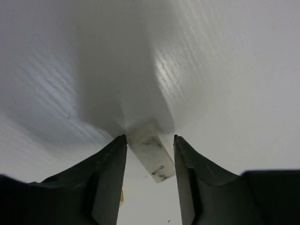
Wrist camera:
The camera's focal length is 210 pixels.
[INFO] the white table at <240, 67> → the small whitish block at <154, 157> length (millimeters): 86
[INFO] closest between point <7, 149> and point <232, 150>: point <7, 149>
[INFO] d(point <118, 33>, point <247, 76>) (millimeters): 93
